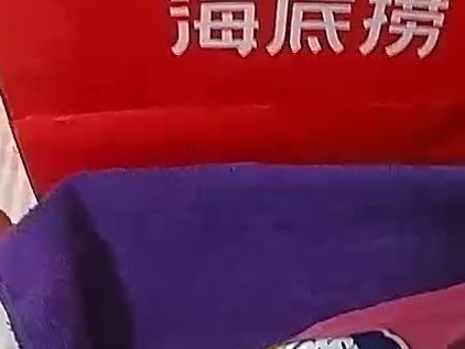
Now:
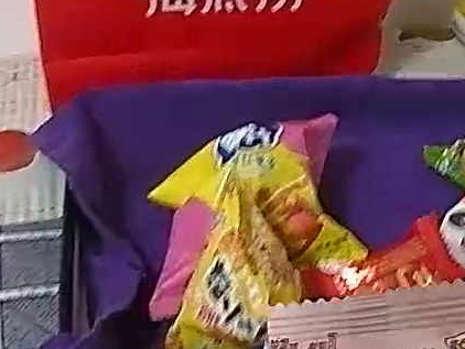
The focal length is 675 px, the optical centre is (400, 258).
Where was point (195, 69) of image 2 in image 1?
[253, 137]
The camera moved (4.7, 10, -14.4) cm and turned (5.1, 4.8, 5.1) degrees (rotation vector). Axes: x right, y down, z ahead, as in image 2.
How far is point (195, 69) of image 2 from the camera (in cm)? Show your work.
In image 1: (253, 137)
Lens distortion: too large to triangulate
Depth by eye ≈ 39.8 cm
